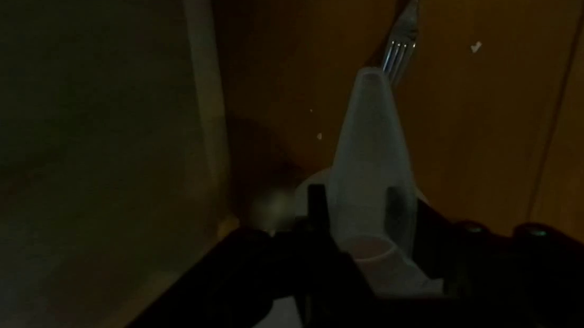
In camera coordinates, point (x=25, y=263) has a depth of 25.5 centimetres.
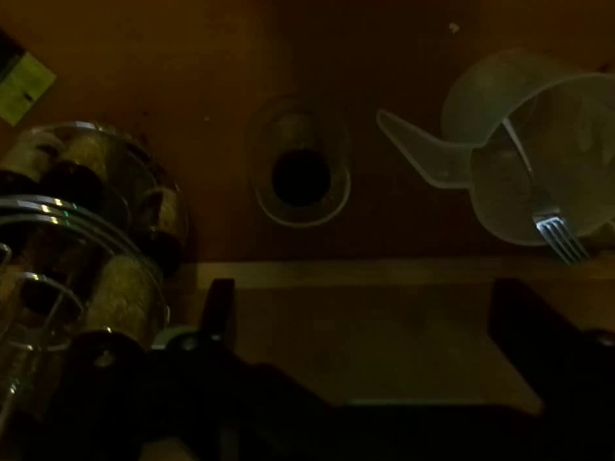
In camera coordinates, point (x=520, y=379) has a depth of 42.0 centimetres.
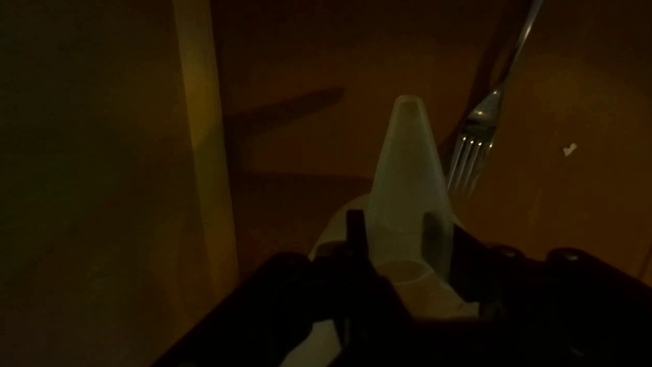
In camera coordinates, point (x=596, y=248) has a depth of 26.6 centimetres.
